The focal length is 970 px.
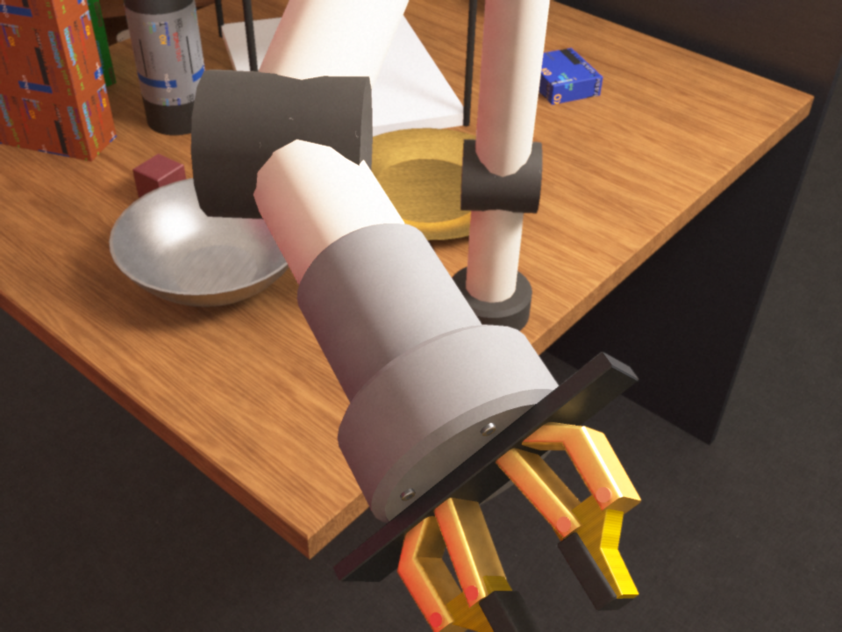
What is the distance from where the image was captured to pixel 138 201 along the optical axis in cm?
95.6

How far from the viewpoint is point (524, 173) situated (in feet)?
2.586

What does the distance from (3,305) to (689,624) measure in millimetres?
1071

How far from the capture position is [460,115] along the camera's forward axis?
116.3 cm

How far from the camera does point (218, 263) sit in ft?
3.165

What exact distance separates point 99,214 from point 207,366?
0.879 ft

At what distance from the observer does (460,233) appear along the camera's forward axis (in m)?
0.990

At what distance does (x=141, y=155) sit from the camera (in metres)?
1.111

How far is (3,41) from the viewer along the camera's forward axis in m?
1.022

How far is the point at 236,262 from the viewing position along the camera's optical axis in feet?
3.173

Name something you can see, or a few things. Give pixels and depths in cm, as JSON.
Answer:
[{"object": "cube", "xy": [157, 174], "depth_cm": 101.8}]

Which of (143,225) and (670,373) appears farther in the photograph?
(670,373)

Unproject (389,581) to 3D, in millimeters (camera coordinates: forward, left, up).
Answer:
(1506, 48, -411)

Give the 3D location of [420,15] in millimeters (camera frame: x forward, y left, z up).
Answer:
(1390, 1, 430)

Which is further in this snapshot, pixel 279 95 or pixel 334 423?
pixel 334 423

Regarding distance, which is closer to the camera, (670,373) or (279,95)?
(279,95)

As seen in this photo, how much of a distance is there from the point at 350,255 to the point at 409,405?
66 mm

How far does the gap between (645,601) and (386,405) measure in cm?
130.8
